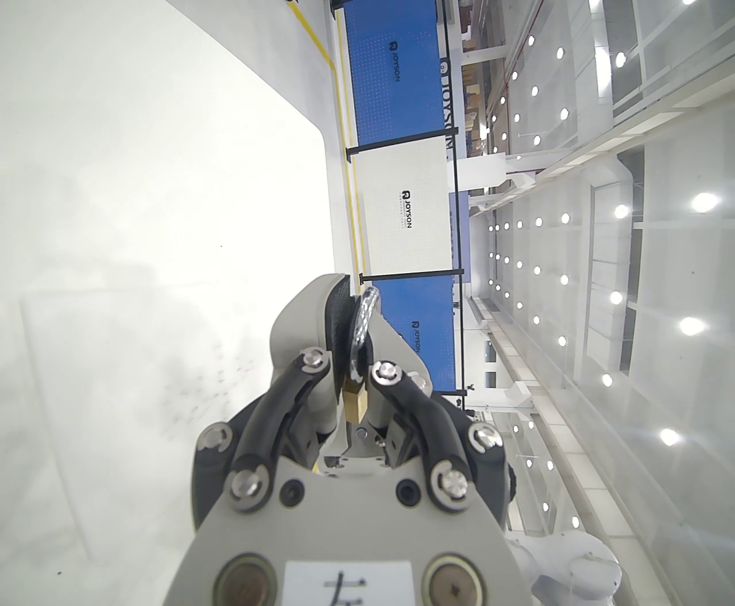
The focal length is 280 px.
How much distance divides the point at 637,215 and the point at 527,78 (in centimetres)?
362.6

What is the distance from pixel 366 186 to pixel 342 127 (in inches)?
24.65

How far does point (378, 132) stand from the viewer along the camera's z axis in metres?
2.720

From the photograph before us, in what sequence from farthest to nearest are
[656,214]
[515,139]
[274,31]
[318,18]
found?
[515,139]
[656,214]
[318,18]
[274,31]

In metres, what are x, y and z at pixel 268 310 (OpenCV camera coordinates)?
(-0.131, 0.011, 0.405)

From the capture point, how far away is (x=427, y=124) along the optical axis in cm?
258.1

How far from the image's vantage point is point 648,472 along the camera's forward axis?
3.462m

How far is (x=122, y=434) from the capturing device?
207 mm

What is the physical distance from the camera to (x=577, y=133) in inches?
162.06

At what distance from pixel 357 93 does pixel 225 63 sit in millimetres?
2937

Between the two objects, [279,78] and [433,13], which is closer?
[279,78]

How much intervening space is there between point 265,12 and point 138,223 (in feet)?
7.100

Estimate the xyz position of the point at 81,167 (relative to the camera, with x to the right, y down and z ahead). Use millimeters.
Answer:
(-198, -97, 182)

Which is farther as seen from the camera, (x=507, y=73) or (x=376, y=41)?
(x=507, y=73)

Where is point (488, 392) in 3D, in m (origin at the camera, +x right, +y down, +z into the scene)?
(3.031, 2.073, 6.286)

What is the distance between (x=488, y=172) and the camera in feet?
16.563

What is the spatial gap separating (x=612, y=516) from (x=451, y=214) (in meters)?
5.127

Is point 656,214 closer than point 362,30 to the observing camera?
No

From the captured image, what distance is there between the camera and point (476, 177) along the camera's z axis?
16.728 feet

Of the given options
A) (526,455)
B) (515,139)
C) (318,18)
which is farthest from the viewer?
(515,139)

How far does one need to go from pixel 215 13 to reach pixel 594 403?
21.720 feet

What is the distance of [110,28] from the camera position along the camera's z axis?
19.1 centimetres

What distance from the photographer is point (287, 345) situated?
10.4 centimetres
